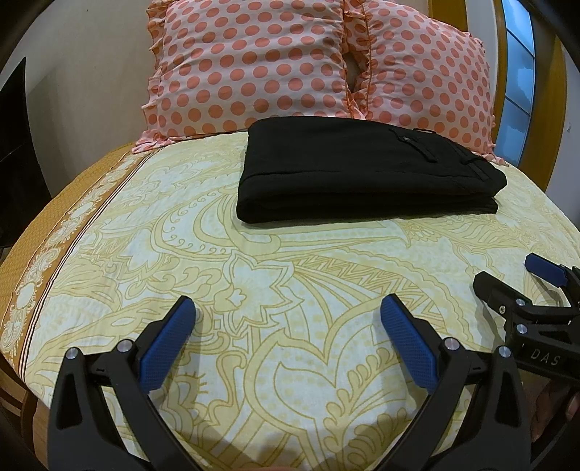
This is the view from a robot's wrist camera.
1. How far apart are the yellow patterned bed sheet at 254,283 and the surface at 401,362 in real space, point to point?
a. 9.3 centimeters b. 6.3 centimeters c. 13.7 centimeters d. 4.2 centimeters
a
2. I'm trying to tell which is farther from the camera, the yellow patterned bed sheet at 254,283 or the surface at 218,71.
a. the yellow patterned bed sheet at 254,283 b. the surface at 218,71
b
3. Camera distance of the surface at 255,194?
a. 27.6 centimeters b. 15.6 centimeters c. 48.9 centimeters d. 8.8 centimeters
b
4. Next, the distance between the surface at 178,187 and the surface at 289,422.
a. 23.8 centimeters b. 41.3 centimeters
a
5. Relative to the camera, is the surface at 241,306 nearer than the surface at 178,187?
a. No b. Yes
b
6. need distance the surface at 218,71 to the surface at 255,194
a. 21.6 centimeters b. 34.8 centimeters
b
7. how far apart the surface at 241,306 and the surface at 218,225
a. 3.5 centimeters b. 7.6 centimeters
b
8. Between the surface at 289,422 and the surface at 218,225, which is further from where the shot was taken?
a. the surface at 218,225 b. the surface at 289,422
a
